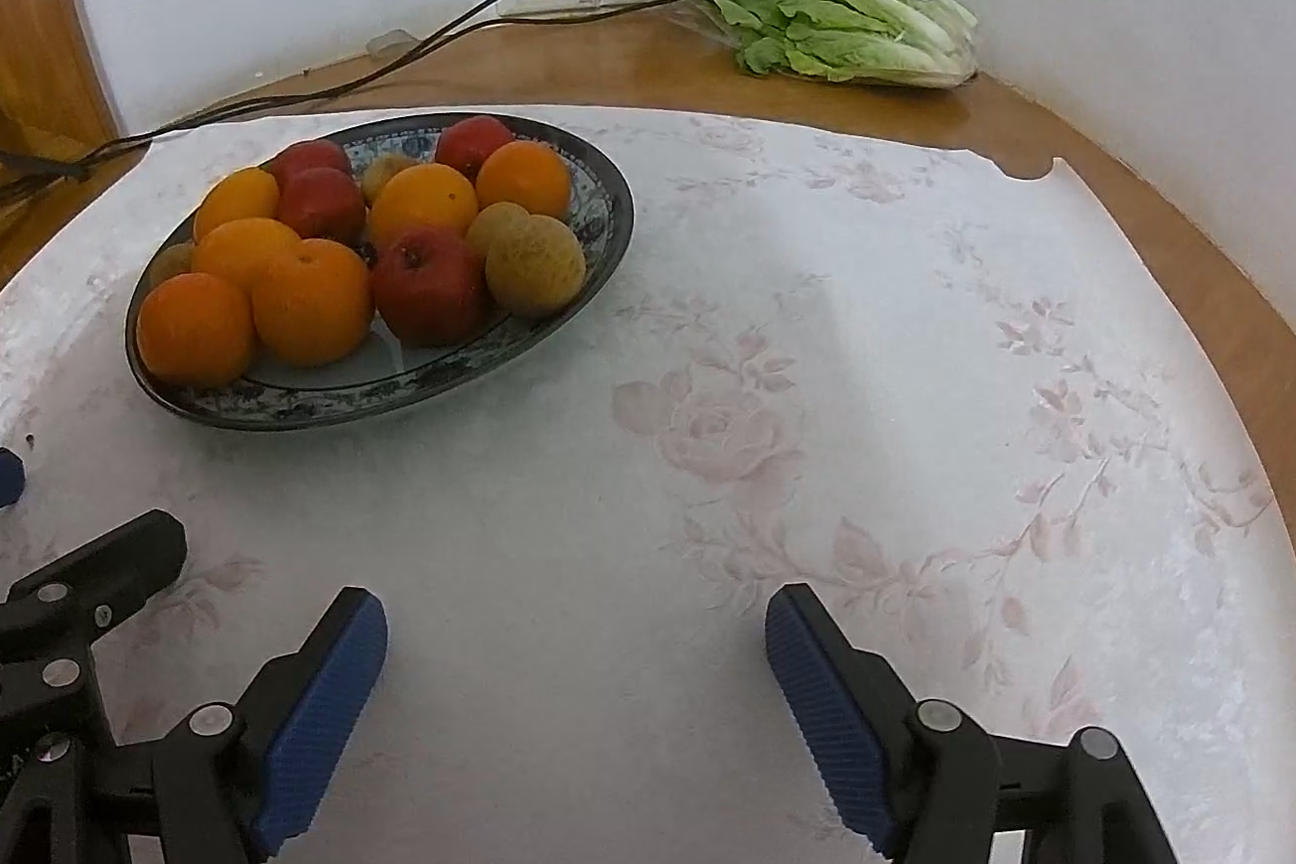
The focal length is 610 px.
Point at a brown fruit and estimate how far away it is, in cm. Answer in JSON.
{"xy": [535, 269], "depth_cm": 14.5}
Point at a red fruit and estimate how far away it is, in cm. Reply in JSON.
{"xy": [430, 292], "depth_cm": 14.3}
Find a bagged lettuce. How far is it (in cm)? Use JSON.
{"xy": [794, 14], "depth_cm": 31.8}
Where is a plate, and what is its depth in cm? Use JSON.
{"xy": [380, 377], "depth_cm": 15.7}
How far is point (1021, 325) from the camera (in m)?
0.17
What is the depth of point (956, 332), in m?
0.17
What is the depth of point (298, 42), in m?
0.37
